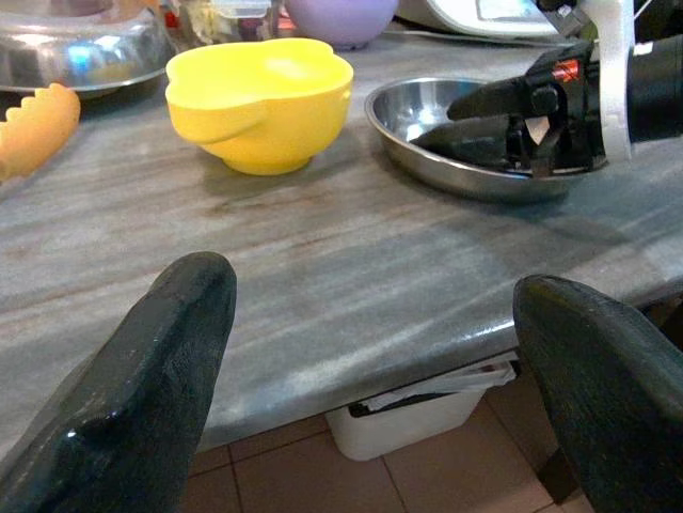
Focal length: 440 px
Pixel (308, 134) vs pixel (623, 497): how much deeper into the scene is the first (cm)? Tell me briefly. Just about 17.7 centimeters.
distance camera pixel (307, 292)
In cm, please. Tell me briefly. Depth: 18.4 centimeters.
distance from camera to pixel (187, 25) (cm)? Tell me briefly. About 44.0 centimeters.
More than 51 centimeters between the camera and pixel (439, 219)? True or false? false
